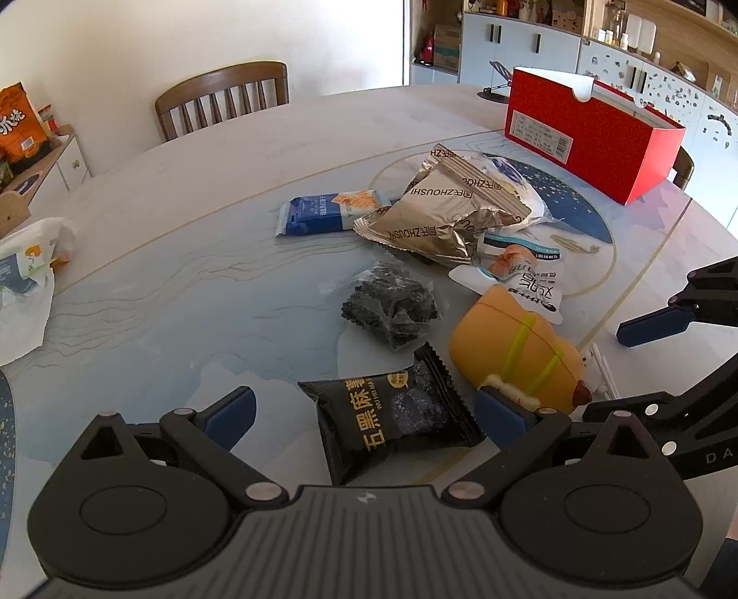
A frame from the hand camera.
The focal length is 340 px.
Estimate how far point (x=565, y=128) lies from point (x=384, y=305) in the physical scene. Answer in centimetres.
My estimate is 36.2 cm.

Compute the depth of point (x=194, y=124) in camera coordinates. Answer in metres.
0.953 m or so.

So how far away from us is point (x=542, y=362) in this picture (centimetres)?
It's roughly 13.8 cm from the lens.

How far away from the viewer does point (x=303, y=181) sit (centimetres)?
That's 33.6 cm.

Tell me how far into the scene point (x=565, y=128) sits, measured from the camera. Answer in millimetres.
About 341 mm from the camera.

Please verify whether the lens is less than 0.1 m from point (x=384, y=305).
No

